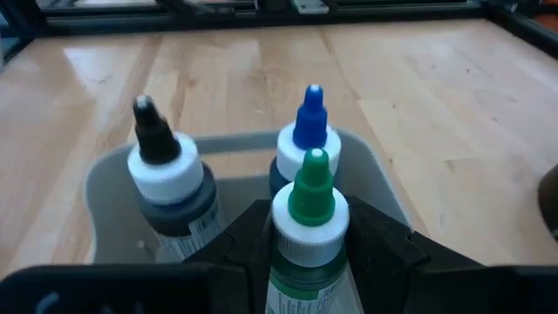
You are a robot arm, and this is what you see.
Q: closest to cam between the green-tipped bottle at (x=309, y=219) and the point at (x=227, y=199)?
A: From the camera's viewpoint, the closer of the green-tipped bottle at (x=309, y=219) and the point at (x=227, y=199) is the green-tipped bottle at (x=309, y=219).
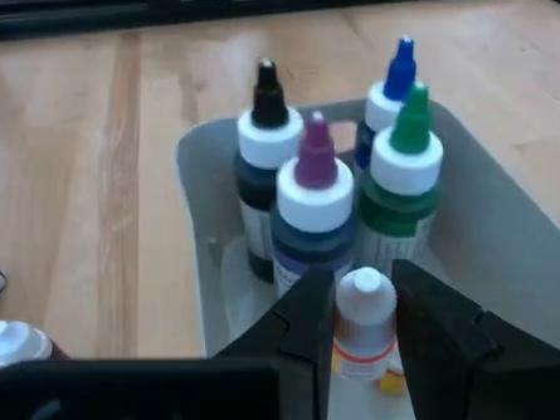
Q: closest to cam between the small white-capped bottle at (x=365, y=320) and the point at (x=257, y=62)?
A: From the camera's viewpoint, the closer of the small white-capped bottle at (x=365, y=320) and the point at (x=257, y=62) is the small white-capped bottle at (x=365, y=320).
